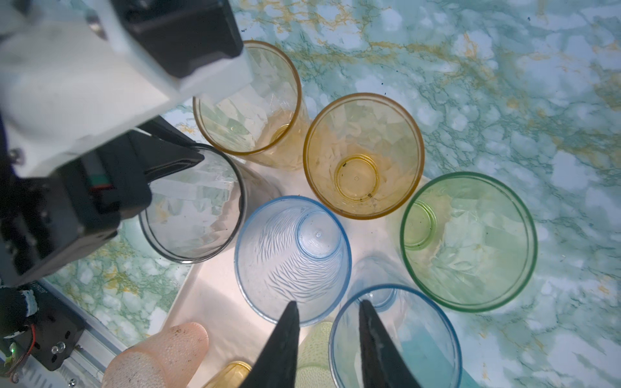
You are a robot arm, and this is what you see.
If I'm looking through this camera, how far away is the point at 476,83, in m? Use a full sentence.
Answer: In camera coordinates, the point at 476,83 has a depth of 0.291 m.
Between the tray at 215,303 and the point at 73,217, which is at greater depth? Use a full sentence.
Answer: Of the two, the tray at 215,303 and the point at 73,217, the farther is the tray at 215,303.
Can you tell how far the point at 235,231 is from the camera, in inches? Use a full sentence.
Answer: The depth of the point at 235,231 is 6.1 in.
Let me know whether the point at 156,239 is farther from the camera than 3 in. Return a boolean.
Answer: true
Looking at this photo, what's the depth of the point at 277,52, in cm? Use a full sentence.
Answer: The z-distance from the camera to the point at 277,52 is 16.0 cm.
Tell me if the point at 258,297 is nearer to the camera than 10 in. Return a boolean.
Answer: true
